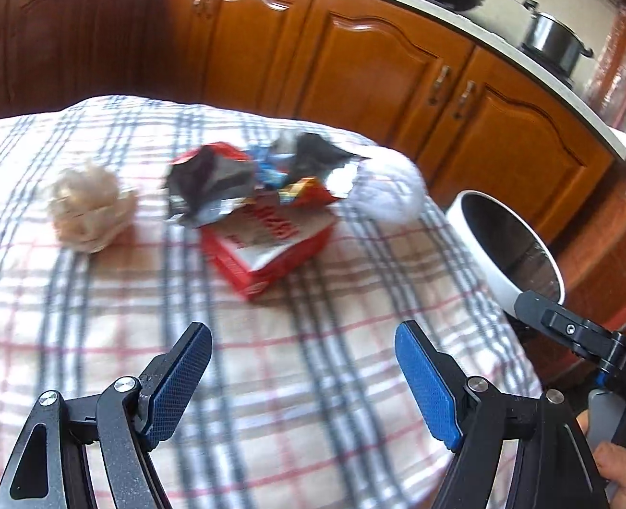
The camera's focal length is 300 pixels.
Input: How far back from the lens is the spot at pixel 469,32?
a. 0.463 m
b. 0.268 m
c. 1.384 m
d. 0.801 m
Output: a.
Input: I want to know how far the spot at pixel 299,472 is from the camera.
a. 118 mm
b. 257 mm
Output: a.
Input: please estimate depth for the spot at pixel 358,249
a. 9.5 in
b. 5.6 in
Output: a.
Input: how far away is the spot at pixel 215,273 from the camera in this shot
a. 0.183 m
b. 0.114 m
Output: a.
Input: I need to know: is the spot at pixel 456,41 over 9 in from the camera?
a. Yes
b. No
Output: a.
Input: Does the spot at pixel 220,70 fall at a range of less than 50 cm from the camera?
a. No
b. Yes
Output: a.
